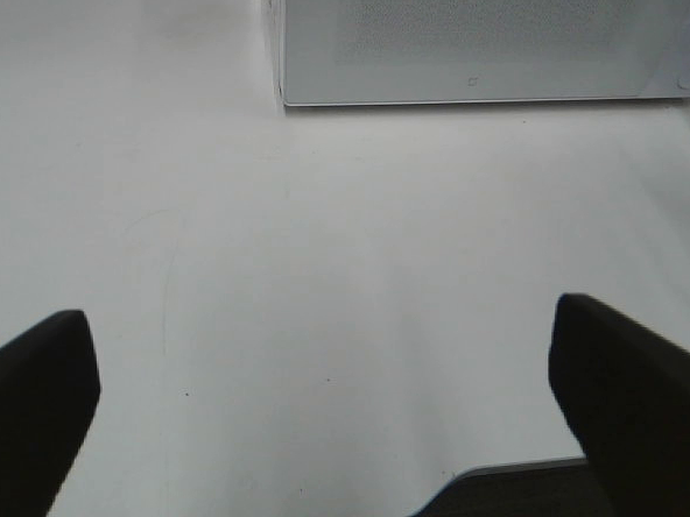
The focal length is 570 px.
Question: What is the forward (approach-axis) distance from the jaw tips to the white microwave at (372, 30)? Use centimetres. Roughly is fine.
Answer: 39 cm.

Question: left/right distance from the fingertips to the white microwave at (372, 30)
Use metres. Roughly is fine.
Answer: Right 0.04 m.

